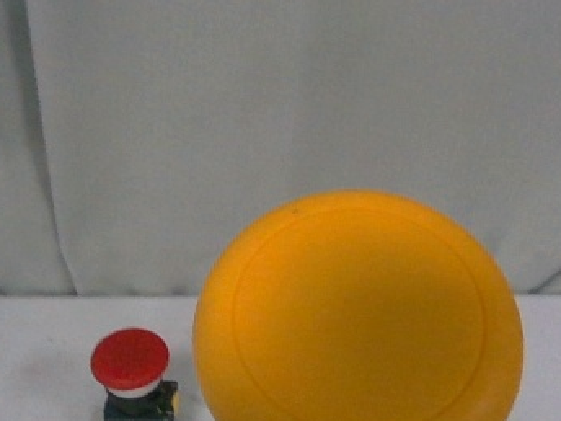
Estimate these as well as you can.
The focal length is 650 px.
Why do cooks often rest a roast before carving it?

Resting lets the juices settle back into the meat so that fewer run out when it is cut.

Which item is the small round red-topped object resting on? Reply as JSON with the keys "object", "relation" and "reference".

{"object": "red-topped object", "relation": "on", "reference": "white surface"}

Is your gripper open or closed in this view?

I can't tell, because no gripper fingers are visible in the photo.

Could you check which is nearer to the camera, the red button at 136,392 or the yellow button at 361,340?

the yellow button

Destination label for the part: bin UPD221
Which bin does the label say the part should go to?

Bin UPD221

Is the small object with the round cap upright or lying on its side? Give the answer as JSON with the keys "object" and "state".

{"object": "small object with the round cap", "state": "upright"}

